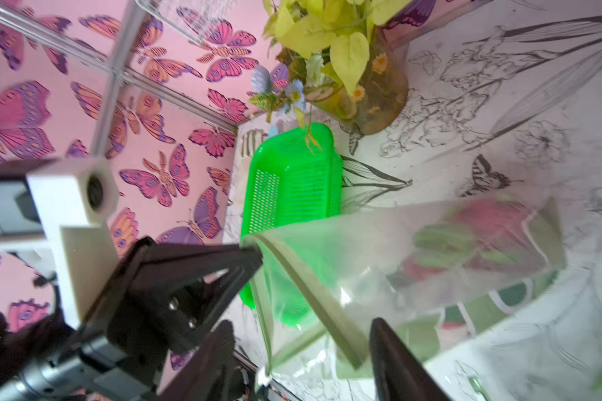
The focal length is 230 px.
Distance the end effector must still advance to draw even with the potted plant at pixel [347, 76]?
A. 20.4 inches
B. 9.4 inches
B
To point my fingers straight at the potted plant at pixel [347, 76], up or down in my image?
A. up
B. down
A
The potted plant at pixel [347, 76] — left of the gripper or not?
A. No
B. Yes
A
